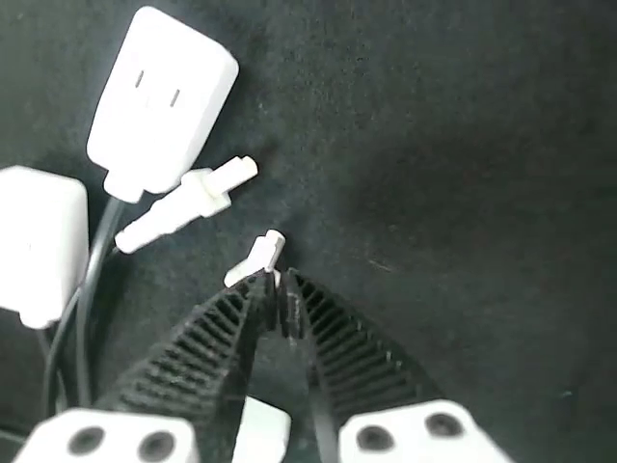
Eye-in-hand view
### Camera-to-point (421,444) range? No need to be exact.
approx. 7 cm

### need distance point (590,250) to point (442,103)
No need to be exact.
approx. 7 cm

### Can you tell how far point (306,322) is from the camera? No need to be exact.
approx. 11 cm

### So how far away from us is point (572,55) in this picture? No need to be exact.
approx. 13 cm

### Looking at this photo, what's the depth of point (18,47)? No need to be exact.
approx. 15 cm

